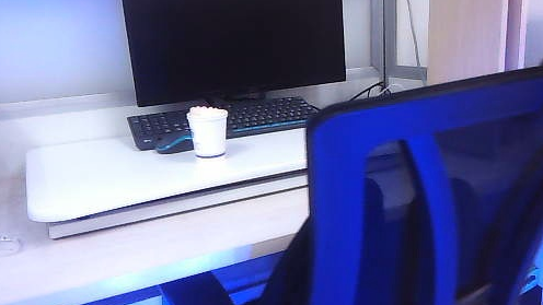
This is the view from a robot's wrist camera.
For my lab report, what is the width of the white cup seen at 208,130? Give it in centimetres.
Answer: ~6.7 cm
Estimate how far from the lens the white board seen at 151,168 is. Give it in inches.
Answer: ~36.6 in
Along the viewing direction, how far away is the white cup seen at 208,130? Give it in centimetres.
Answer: ~94.8 cm
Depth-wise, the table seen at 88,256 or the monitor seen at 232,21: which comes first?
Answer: the table
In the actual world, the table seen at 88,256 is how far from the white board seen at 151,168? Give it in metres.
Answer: ~0.239 m
